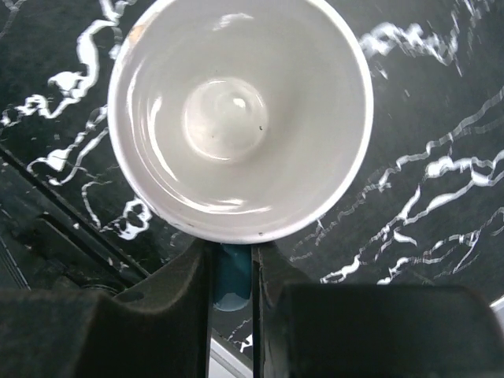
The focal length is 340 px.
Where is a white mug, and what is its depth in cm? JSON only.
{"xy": [257, 187], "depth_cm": 13.2}
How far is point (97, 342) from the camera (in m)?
0.04
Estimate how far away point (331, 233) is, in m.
0.28
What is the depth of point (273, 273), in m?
0.09
